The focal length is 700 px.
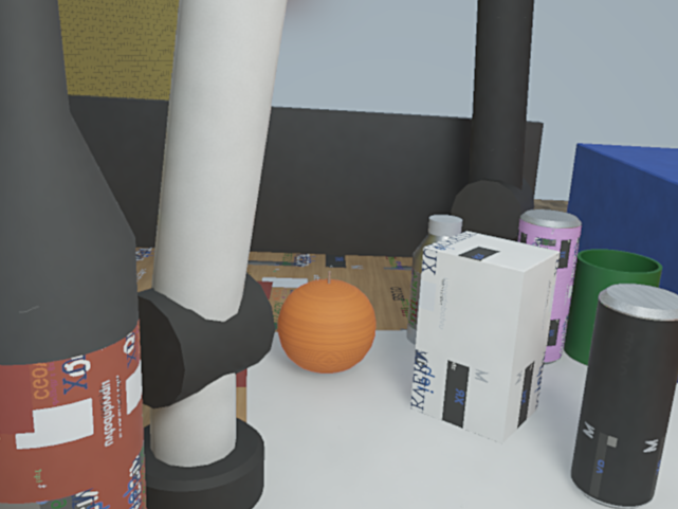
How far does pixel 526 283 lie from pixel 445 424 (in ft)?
0.425

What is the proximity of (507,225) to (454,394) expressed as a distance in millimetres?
311

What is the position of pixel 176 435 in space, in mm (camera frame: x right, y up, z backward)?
(-90, -100, -397)

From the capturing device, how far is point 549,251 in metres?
0.509

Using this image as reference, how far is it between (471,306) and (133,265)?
0.874 ft

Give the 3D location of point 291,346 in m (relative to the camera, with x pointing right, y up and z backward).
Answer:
(-0.038, -0.074, -0.570)

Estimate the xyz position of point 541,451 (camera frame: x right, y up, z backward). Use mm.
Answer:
(143, -140, -491)

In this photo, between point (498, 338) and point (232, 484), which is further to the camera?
point (498, 338)

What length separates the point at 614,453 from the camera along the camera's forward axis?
1.368 feet

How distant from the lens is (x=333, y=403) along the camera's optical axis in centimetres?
54.7

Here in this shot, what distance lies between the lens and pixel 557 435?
1.680 feet

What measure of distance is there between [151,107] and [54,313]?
0.655 m

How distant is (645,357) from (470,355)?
133 millimetres

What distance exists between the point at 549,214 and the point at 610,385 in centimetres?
23.6

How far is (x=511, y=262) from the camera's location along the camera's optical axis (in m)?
0.476

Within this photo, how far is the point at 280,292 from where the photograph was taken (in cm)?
78.6

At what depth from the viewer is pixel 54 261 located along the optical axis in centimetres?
25.9

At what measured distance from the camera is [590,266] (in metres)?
0.612

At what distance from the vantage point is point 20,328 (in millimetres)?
260
